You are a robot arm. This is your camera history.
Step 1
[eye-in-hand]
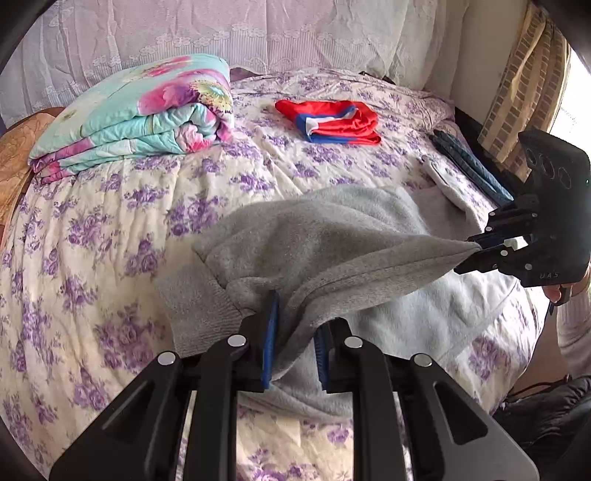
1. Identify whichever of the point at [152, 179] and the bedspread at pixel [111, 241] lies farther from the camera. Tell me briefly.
The point at [152, 179], I'd say.
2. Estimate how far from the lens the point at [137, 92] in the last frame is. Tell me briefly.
26.0 cm from the camera.
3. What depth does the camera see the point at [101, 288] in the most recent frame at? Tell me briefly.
Looks like 16.6 cm.
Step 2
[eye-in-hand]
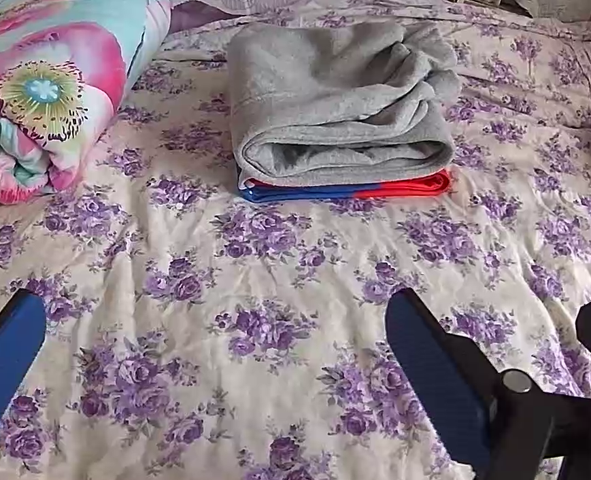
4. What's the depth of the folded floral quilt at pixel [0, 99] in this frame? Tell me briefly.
Its depth is about 27.2 cm.
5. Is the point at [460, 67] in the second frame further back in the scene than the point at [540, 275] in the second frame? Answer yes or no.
yes
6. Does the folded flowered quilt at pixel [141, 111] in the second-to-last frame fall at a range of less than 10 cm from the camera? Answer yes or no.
no
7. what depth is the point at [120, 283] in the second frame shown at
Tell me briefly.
Roughly 28.9 cm.
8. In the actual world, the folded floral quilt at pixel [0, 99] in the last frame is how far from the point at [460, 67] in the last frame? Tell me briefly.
About 56.5 cm apart.
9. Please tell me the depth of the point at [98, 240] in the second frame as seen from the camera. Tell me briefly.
Around 31.4 cm.
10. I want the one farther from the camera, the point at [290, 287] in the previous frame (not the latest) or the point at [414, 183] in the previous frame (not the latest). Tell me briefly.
That's the point at [414, 183] in the previous frame (not the latest).
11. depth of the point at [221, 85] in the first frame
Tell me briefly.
The depth is 32.8 cm.
